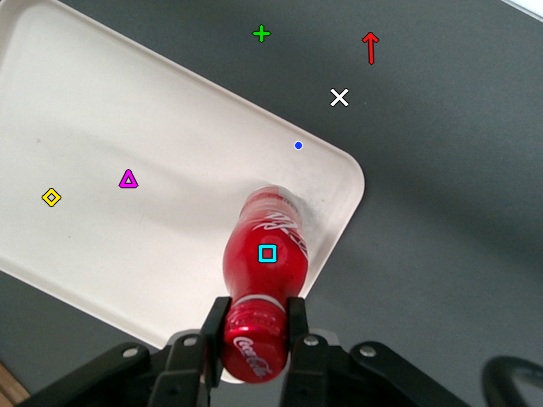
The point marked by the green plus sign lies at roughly 30 cm from the camera.
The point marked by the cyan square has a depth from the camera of 16 cm.
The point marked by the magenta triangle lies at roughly 33 cm from the camera.
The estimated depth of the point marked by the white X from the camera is 31 cm.
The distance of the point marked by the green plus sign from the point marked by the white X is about 10 cm.
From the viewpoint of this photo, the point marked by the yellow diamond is 33 cm away.
